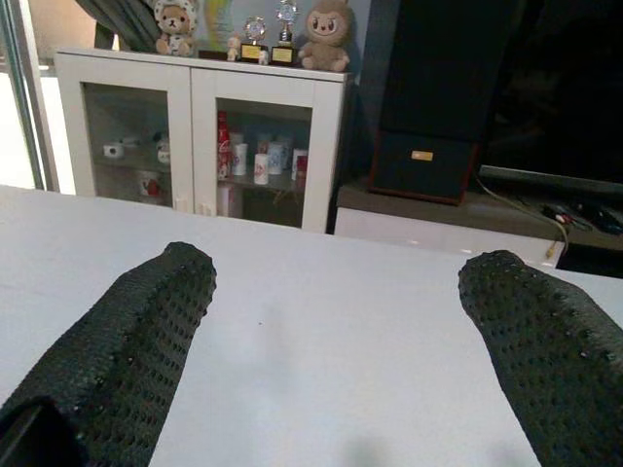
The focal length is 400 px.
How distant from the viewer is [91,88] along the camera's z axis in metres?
0.960

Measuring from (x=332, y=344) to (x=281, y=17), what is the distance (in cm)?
101.4

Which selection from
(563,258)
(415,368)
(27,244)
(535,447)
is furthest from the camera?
(563,258)

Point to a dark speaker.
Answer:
(433, 97)

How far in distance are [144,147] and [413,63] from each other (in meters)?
0.708

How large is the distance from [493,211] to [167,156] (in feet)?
2.674

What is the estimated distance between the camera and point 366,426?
217 millimetres

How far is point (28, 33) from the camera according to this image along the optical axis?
1.282 metres

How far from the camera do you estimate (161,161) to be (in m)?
1.038

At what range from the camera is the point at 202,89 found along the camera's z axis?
35.61 inches

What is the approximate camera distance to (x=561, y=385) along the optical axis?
0.225 ft

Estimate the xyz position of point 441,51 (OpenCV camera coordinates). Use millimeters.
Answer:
(270, -366, 801)

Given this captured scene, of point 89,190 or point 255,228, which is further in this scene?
point 89,190

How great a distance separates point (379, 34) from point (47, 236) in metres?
0.951

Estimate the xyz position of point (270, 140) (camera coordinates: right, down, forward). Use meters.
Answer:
(-0.097, -0.219, 0.968)

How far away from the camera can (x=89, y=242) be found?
39.0 cm

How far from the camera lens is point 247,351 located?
0.266 m

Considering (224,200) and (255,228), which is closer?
(255,228)

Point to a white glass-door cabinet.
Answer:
(196,136)
